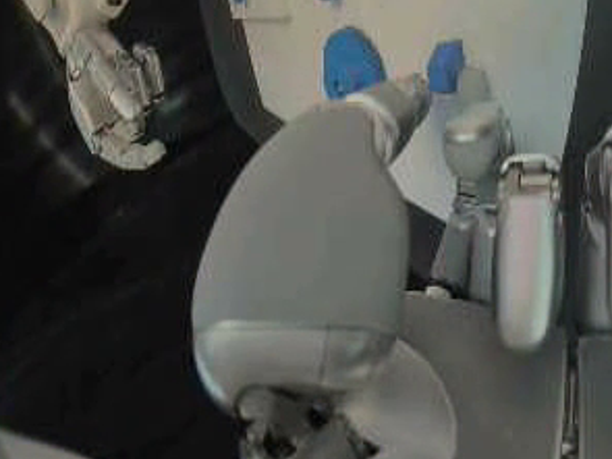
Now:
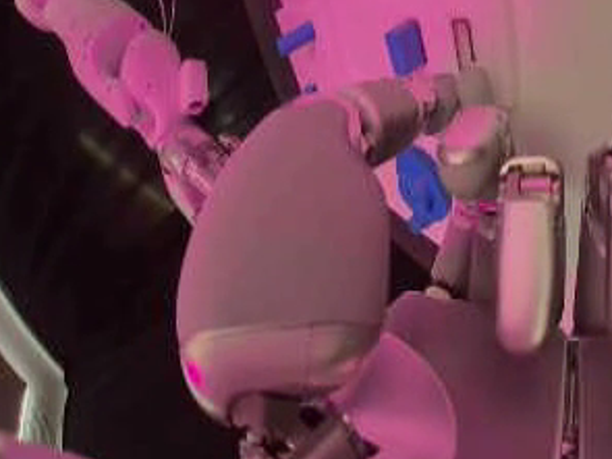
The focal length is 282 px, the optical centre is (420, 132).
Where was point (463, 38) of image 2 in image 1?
out of view
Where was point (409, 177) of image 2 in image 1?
[338, 64]
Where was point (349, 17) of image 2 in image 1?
out of view
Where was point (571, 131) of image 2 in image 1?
out of view
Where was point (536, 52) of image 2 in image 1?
out of view
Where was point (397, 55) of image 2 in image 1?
out of view
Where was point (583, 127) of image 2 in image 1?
out of view
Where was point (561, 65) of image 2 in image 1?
out of view
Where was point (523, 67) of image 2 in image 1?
out of view
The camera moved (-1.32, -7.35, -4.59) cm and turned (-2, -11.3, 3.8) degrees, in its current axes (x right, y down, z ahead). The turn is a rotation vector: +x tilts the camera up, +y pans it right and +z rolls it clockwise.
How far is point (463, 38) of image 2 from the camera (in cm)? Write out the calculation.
Match in image 1: out of view, so can't triangulate
Depth ~ 14.8 cm
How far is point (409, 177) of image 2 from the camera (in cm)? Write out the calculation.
Match in image 1: (338, 64)
Lens distortion: too large to triangulate
Depth ~ 24.3 cm
